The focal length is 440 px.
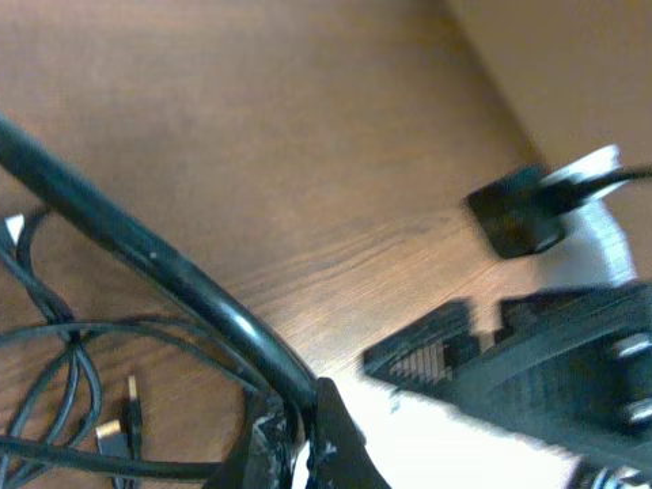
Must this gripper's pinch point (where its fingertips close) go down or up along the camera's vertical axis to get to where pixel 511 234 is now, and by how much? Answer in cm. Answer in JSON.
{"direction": "up", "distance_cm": 3.9}

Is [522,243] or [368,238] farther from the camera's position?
[368,238]

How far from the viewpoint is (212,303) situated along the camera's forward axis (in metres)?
0.067

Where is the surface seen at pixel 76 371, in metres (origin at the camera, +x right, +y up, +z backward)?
(-0.148, -0.075, -0.254)

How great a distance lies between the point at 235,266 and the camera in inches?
13.63

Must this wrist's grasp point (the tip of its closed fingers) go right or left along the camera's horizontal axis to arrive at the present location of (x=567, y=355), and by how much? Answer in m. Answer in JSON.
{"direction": "right", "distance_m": 0.089}

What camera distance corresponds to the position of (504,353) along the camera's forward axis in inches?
6.10

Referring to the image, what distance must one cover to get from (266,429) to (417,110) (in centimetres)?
59.0

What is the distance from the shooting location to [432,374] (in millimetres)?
253

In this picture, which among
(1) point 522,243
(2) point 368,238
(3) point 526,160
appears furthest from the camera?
(3) point 526,160

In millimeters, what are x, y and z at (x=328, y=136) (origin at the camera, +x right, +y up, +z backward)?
(1, 115, -473)

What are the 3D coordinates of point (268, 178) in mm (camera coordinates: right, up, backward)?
(-53, 60, -401)

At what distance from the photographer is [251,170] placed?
15.49 inches

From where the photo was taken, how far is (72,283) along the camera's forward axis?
0.893 ft

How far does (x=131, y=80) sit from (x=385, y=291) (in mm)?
293

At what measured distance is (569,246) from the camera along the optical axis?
0.701 feet

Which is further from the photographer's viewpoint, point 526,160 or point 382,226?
point 526,160

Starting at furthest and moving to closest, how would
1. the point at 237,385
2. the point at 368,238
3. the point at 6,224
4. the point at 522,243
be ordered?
the point at 368,238 → the point at 237,385 → the point at 6,224 → the point at 522,243

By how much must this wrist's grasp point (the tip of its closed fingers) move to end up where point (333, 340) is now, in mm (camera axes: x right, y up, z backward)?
(10, -47, -280)

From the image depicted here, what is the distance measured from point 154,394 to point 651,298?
264 millimetres

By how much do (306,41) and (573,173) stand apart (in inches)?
15.54

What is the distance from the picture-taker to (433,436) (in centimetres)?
39.9

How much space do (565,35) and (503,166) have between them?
250 millimetres

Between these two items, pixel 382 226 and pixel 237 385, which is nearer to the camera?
pixel 237 385

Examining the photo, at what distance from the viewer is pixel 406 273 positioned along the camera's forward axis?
461 millimetres

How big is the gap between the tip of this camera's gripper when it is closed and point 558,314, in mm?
115

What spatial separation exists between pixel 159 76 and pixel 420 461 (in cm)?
39.9
